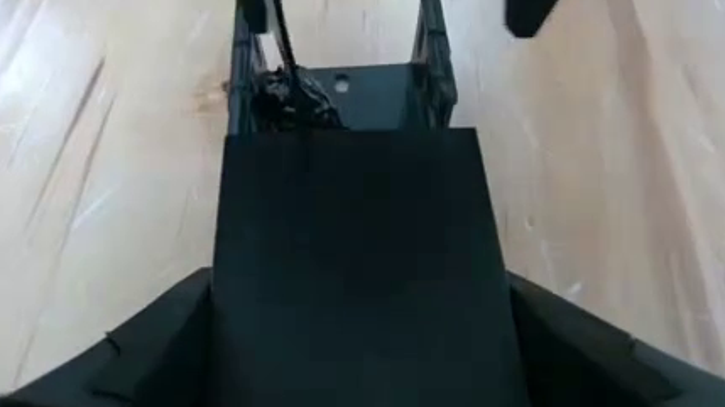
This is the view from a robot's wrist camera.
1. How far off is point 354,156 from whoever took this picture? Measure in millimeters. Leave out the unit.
102
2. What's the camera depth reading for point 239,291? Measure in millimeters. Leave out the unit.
87
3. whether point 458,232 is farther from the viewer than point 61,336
No.
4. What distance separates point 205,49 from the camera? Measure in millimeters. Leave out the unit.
190
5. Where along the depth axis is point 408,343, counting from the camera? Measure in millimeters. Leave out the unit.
83
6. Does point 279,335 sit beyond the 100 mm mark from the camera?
No.
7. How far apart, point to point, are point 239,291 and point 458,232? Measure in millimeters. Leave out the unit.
38
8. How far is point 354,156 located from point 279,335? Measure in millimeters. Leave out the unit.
36
